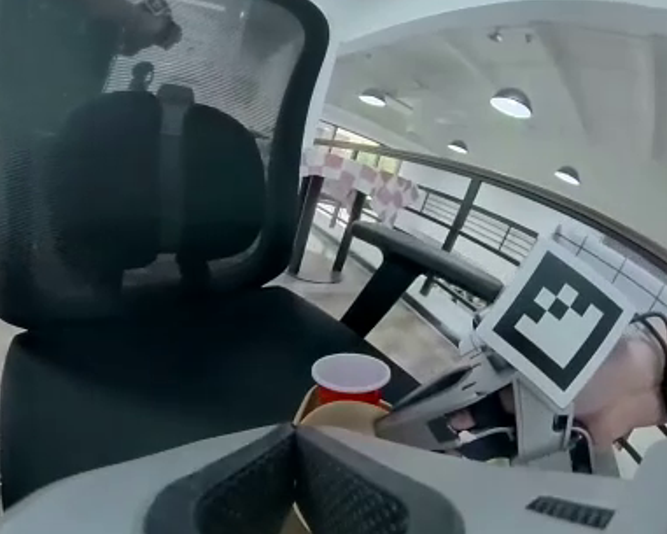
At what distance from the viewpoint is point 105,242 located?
10.60 inches

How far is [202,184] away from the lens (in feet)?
1.156

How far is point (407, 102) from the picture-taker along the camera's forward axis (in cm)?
532.0

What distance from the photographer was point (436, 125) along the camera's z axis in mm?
5747

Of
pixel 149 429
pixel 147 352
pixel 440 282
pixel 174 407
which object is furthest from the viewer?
pixel 440 282

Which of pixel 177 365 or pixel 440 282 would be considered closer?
pixel 177 365

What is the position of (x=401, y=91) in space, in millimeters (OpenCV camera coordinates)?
(1529, -3735, 5205)

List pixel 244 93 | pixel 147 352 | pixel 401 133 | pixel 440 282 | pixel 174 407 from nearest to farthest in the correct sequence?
pixel 174 407, pixel 147 352, pixel 244 93, pixel 440 282, pixel 401 133

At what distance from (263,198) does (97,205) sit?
257mm

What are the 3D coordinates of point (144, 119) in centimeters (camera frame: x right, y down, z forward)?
(-23.0, -19.5, 26.4)

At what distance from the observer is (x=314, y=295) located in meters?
1.508

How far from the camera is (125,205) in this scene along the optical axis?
0.277 metres

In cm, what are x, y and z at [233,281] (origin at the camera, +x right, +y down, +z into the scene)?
(-18.6, 2.4, 46.9)

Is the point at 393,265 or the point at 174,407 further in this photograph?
the point at 393,265

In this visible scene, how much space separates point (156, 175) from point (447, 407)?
1.317ft

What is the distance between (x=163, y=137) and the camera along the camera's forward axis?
0.290 m

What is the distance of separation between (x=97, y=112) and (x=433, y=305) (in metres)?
1.863

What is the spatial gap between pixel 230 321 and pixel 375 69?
20.332 ft

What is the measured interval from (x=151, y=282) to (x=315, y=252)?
1.835 meters

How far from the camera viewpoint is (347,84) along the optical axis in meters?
5.087

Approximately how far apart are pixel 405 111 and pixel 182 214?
6.349 meters

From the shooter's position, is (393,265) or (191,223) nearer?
(191,223)

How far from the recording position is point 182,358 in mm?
288
